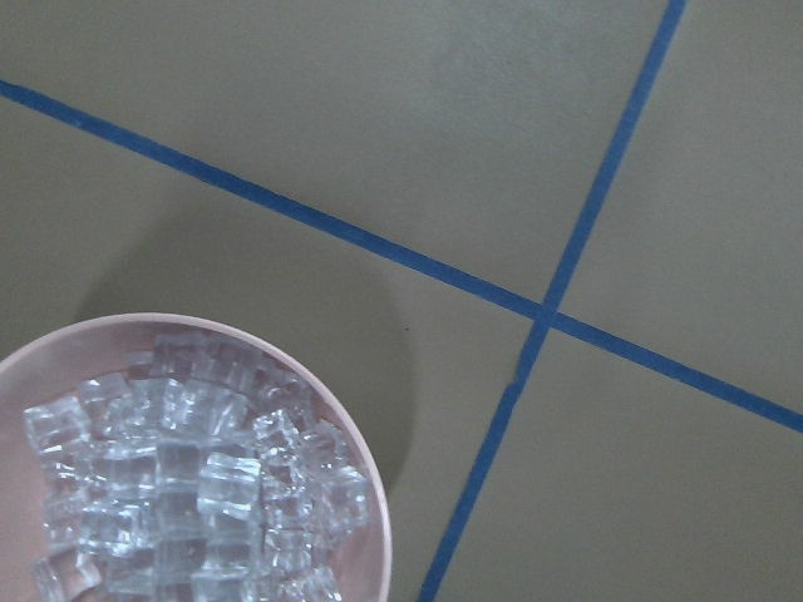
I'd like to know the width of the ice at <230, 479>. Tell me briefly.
About 0.028 meters.

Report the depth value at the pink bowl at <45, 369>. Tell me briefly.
Its depth is about 0.262 meters.

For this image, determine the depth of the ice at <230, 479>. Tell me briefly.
Looks like 0.277 meters.

